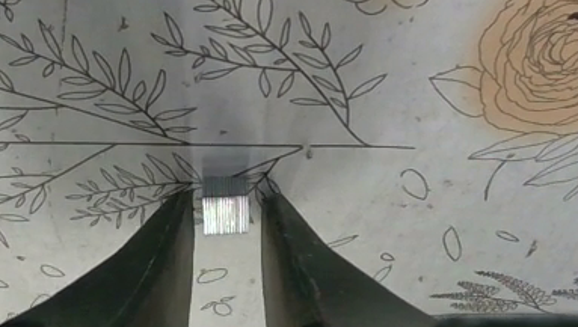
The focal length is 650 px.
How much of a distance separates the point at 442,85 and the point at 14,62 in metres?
0.09

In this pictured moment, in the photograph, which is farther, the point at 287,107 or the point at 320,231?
the point at 320,231

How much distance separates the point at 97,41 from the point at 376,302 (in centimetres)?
7.0

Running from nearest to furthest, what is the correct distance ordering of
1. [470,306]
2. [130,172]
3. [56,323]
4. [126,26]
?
[56,323], [126,26], [130,172], [470,306]

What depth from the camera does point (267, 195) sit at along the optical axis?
150 mm

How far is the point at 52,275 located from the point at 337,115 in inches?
3.22

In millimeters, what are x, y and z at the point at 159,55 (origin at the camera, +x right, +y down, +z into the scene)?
(-25, -21, 122)

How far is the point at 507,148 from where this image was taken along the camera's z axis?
0.15 meters

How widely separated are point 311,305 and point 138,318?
0.02 m

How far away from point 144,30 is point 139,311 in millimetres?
58

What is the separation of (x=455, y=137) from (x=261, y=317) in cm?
7.3

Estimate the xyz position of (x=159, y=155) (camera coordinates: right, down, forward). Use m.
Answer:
(-0.028, -0.002, 0.138)

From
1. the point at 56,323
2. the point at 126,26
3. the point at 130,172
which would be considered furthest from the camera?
the point at 130,172

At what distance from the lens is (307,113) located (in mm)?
136

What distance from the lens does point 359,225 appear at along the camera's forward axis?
16.0cm

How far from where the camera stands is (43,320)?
7.7 centimetres

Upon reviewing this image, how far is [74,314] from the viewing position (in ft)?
0.26

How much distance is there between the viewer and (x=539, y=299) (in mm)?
188

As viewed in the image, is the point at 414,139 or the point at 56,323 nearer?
the point at 56,323

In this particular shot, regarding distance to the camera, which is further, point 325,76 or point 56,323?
point 325,76

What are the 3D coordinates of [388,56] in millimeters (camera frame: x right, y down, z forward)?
(19, -21, 129)

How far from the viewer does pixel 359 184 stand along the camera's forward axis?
0.496 ft

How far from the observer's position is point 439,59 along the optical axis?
131 mm
